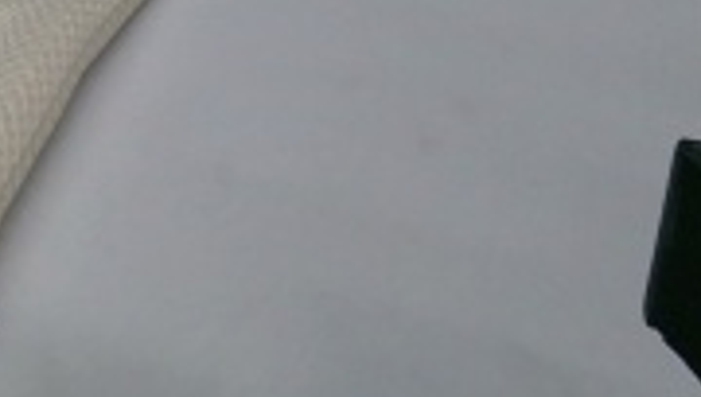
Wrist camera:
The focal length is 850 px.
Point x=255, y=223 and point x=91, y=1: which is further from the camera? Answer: point x=91, y=1
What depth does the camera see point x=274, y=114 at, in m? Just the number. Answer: 0.235
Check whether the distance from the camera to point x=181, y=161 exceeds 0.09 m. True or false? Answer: true
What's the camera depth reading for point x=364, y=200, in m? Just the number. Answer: 0.217
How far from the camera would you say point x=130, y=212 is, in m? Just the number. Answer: 0.208
